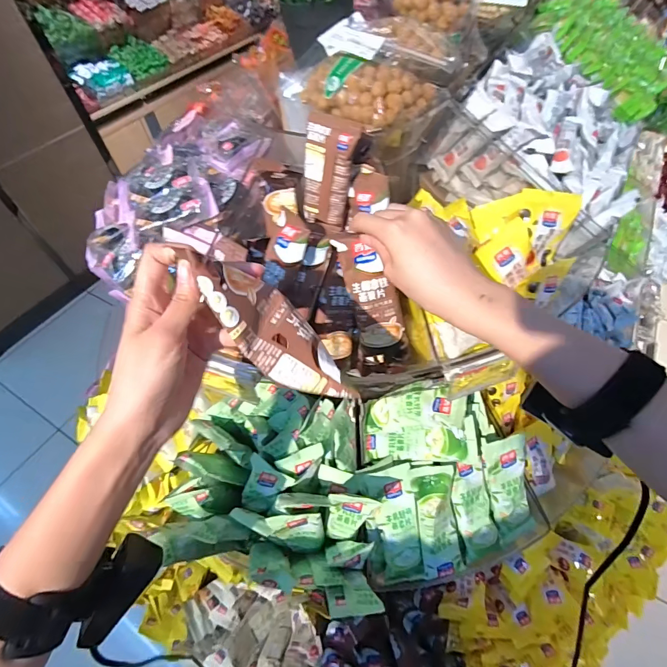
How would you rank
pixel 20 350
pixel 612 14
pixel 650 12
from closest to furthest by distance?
pixel 612 14 → pixel 650 12 → pixel 20 350

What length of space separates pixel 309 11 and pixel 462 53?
0.654ft

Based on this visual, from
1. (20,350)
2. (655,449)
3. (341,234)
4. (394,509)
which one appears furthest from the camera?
(20,350)

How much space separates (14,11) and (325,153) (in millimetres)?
2174

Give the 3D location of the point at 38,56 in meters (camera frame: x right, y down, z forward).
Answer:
(-1.374, -1.289, 1.744)

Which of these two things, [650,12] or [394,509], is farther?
[650,12]

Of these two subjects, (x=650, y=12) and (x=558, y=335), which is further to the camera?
(x=650, y=12)

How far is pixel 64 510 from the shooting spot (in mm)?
227

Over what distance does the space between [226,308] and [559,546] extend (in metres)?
0.684

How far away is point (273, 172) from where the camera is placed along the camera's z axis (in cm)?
39.9

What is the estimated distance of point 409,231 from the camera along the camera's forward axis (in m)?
0.282

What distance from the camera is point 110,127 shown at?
88.21 inches

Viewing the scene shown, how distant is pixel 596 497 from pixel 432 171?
0.590 meters

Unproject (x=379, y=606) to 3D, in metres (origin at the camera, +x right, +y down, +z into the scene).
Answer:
(0.049, 0.288, 0.396)

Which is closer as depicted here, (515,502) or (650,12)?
(515,502)

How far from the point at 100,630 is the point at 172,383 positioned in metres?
0.195

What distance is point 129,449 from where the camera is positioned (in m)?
0.235

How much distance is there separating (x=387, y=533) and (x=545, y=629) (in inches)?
12.54

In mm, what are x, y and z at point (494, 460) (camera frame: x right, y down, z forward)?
(199, 157, 463)

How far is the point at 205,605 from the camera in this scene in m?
0.636

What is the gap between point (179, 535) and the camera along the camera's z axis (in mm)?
443

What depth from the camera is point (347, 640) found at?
1.965ft

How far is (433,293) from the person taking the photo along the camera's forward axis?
27.9 cm
